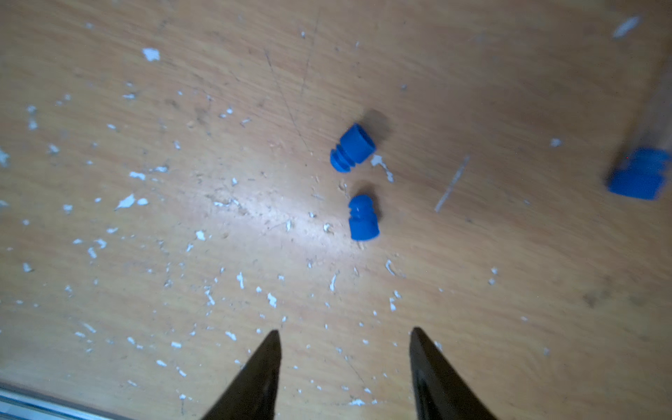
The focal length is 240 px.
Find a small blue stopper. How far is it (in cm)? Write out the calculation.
Pixel: (365, 231)
Edge pixels: (360, 195), (366, 240)
Size in pixels = √((366 − 360)² + (240 − 195)²) = 45 px
Actual size ≈ 2.2 cm
Depth = focal length × actual size ÷ size in pixels = 240 × 2.2 ÷ 45 = 11.7 cm
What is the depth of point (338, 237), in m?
0.138
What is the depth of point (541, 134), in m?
0.110
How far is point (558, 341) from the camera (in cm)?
15.6
